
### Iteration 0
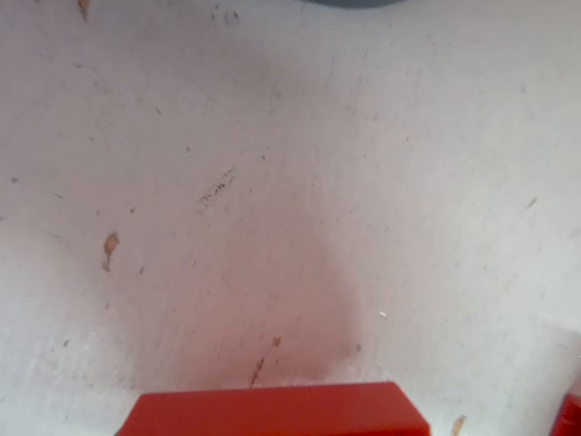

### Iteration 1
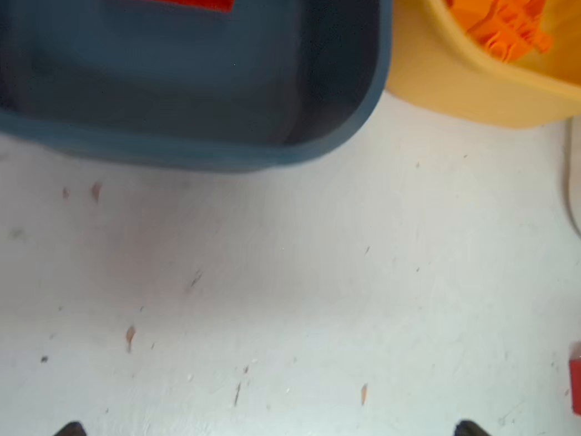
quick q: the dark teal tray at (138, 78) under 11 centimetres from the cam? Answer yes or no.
no
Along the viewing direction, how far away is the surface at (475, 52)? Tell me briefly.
About 16 centimetres from the camera.
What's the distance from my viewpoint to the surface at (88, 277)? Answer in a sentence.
It's roughly 16 centimetres from the lens.
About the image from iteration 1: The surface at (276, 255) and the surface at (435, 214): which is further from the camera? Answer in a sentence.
The surface at (435, 214) is deeper.
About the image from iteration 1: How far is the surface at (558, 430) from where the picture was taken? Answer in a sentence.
The depth is 24 centimetres.
